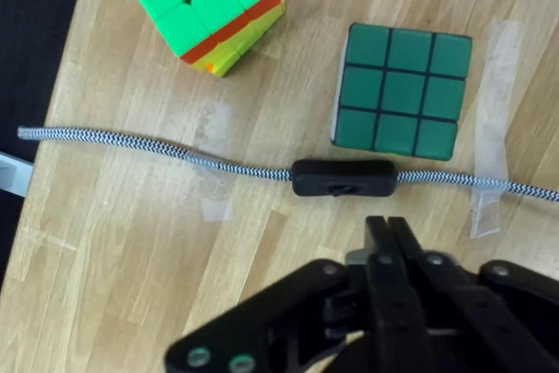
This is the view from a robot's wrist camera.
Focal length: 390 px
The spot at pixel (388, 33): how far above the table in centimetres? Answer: It's 6 cm up.
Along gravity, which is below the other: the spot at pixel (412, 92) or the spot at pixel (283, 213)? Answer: It's the spot at pixel (283, 213).
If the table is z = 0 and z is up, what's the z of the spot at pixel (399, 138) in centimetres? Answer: It's 6 cm up.
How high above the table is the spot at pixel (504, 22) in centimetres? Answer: Its height is 0 cm.
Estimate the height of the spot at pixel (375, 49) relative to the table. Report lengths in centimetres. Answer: Its height is 6 cm.
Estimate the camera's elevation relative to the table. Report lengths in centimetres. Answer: The camera is at 24 cm.
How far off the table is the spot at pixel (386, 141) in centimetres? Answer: Its height is 6 cm.
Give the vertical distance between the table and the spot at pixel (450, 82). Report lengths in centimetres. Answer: It's 6 cm up.
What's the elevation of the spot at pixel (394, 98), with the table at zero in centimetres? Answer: It's 6 cm up.
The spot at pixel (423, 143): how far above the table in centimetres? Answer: Its height is 6 cm.
